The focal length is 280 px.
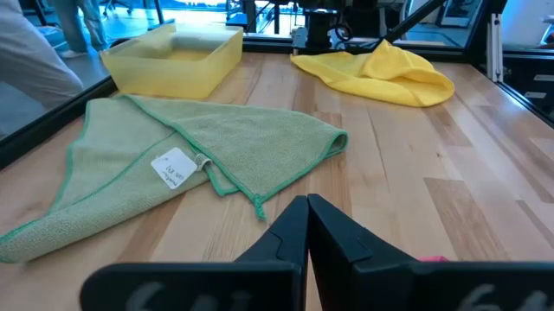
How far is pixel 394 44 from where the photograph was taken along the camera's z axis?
0.734 m

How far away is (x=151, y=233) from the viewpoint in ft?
0.840

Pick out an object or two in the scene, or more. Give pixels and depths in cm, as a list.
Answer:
- green towel (174, 164): 30.6 cm

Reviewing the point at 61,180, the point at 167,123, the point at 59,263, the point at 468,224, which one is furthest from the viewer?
the point at 167,123

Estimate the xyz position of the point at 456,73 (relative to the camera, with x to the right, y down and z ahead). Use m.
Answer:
(0.393, -0.189, 0.616)

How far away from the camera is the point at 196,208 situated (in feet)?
0.925

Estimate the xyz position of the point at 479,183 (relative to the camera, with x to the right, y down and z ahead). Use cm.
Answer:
(23.0, 2.9, 32.0)

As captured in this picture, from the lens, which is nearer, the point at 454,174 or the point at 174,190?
the point at 174,190

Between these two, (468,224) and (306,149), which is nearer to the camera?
(468,224)

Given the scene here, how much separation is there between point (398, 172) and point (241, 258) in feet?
1.024

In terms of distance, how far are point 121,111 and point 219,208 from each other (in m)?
0.262

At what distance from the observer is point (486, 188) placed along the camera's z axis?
31.3cm

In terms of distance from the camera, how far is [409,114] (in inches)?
17.92

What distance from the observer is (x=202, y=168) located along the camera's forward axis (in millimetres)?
320

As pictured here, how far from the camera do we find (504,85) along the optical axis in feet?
1.873

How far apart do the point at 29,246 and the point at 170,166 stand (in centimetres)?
13.2

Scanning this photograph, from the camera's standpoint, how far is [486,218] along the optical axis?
278 millimetres

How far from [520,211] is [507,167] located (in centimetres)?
8.1
